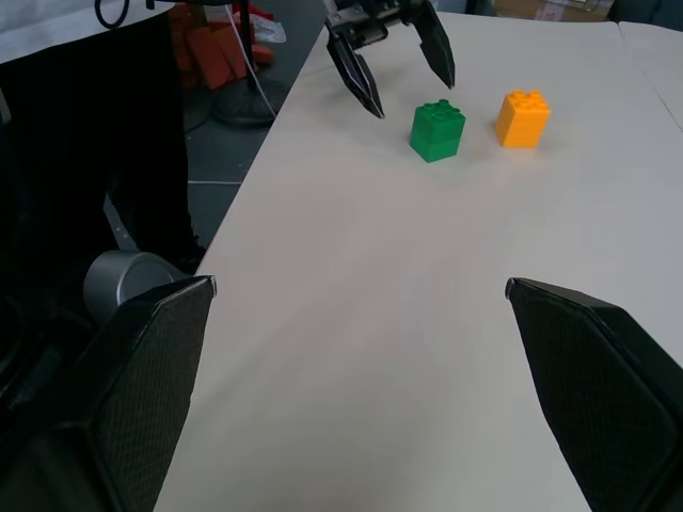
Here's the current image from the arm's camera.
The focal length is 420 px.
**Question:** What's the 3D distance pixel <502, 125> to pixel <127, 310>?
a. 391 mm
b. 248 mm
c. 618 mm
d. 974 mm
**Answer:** a. 391 mm

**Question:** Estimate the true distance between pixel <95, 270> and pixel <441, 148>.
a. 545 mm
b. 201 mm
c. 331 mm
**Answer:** c. 331 mm

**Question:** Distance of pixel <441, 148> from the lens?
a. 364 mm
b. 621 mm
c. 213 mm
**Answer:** a. 364 mm

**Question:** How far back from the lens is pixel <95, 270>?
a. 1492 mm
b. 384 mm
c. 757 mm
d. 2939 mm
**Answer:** b. 384 mm

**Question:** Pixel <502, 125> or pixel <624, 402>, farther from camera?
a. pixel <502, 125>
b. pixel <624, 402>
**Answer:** a. pixel <502, 125>

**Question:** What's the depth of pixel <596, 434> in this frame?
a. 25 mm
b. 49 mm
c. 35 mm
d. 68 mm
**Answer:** d. 68 mm

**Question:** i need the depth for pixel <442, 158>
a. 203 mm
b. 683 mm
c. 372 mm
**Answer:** c. 372 mm

